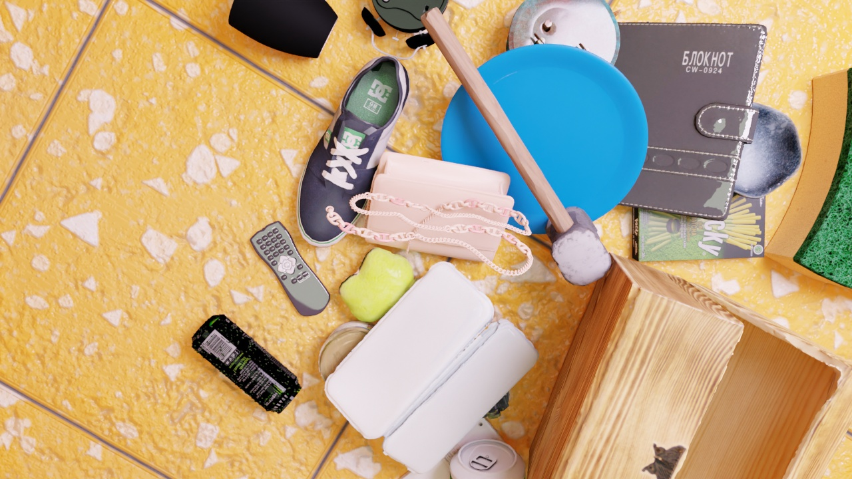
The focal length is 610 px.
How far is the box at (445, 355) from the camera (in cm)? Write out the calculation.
Edge pixels: (491, 301), (361, 435)
True size ~ 21.1 cm
Size in the image = sqrt((491 - 361)**2 + (435 - 301)**2) = 187 px
Distance from the camera = focal length * true size / size in the image = 610 * 21.1 / 187 = 68.8 cm
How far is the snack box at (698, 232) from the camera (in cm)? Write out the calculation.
Edge pixels: (632, 231), (764, 225)
True size ~ 15.7 cm
Size in the image = sqrt((764 - 632)**2 + (231 - 225)**2) = 132 px
Distance from the camera = focal length * true size / size in the image = 610 * 15.7 / 132 = 72.6 cm
